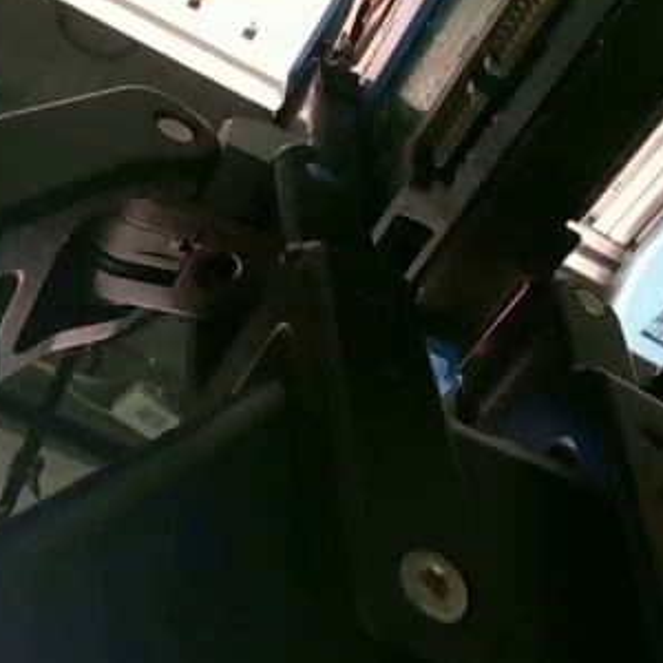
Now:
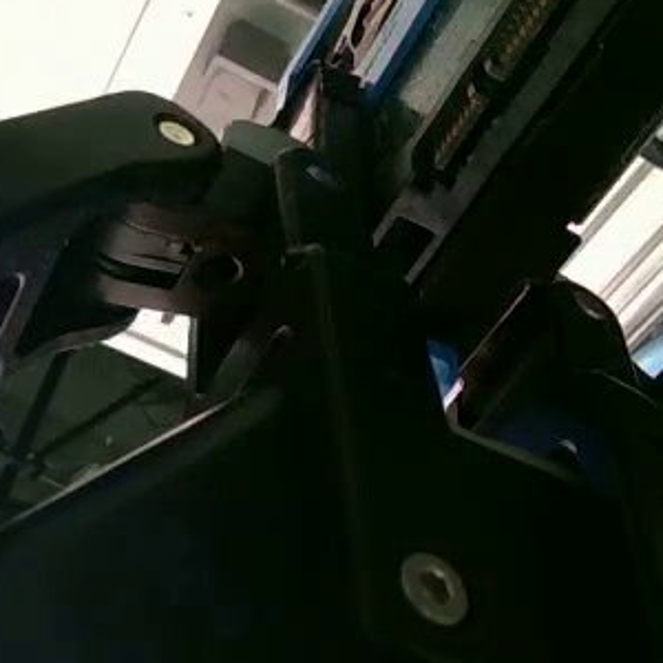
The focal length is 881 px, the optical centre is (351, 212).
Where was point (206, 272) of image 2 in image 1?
on the gripper
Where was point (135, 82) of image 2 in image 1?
out of view
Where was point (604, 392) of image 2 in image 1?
on the gripper
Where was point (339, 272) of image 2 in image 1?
on the gripper
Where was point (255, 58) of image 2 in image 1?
out of view
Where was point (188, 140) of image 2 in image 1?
on the gripper
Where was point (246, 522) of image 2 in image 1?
on the gripper
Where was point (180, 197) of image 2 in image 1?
on the gripper
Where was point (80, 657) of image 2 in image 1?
on the gripper
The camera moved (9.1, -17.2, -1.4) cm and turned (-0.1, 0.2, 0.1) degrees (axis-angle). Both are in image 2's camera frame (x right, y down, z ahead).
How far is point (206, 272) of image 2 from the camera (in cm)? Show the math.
Match in image 1: it moves with the camera, so can't triangulate
Estimated depth: about 11.3 cm
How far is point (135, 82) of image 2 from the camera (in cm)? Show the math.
Match in image 1: out of view, so can't triangulate
Estimated depth: about 50.7 cm
